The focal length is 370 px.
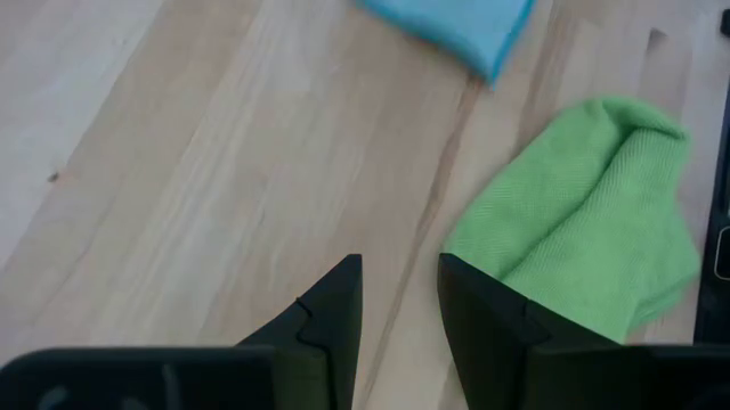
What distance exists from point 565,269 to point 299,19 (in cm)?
22.3

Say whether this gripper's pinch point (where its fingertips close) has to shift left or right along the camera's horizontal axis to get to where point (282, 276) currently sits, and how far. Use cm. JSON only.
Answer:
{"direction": "left", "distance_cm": 5.6}

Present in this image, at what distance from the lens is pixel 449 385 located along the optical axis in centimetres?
21.3

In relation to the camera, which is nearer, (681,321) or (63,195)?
(63,195)

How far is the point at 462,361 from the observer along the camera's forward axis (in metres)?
0.09

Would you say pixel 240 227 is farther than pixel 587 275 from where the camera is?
No

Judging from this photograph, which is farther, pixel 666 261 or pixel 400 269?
pixel 666 261

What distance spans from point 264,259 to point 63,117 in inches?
4.86

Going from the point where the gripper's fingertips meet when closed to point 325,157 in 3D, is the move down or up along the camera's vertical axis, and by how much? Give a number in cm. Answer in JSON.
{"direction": "up", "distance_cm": 4.9}

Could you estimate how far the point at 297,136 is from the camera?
0.21 m

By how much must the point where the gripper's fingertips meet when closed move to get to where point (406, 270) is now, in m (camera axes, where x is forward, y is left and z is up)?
(0.109, -0.013, -0.018)

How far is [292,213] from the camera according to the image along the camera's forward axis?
0.21m

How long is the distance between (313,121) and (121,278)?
5.10 inches

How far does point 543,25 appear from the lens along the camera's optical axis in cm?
27.8

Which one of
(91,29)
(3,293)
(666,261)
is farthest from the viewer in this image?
(666,261)

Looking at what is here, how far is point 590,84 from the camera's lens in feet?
0.92

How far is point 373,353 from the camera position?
8.07 inches

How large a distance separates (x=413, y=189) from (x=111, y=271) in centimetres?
16.7

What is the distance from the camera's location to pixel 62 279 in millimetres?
174

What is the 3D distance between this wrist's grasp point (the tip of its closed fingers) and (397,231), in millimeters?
112

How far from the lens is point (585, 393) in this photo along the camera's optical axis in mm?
45

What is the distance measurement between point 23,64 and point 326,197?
0.545 ft

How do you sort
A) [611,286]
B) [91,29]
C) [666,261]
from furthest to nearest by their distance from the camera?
[666,261] > [611,286] > [91,29]

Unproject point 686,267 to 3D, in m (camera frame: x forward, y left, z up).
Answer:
(0.261, -0.228, -0.042)

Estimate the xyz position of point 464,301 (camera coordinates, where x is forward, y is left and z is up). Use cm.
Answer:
(8.3, -2.2, -2.1)

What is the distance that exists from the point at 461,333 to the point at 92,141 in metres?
0.20

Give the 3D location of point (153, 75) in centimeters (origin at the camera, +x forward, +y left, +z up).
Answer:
(19.9, 11.7, 7.2)
